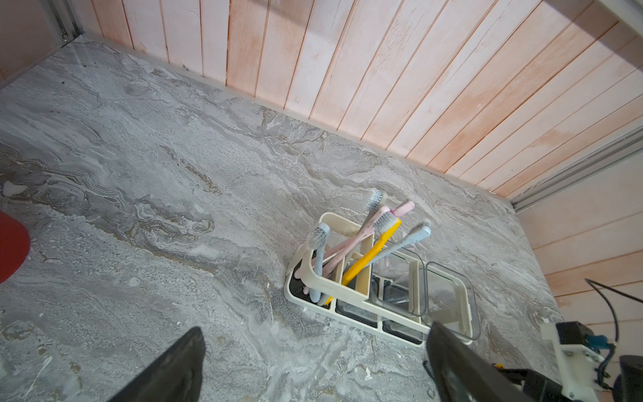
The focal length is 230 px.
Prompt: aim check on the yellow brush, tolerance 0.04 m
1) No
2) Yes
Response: 1)

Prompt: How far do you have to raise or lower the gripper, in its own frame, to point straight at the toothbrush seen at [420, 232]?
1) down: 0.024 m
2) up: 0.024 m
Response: 1)

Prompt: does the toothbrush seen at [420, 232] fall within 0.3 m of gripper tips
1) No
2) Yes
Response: 2)

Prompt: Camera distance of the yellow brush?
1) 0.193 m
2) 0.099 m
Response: 1)

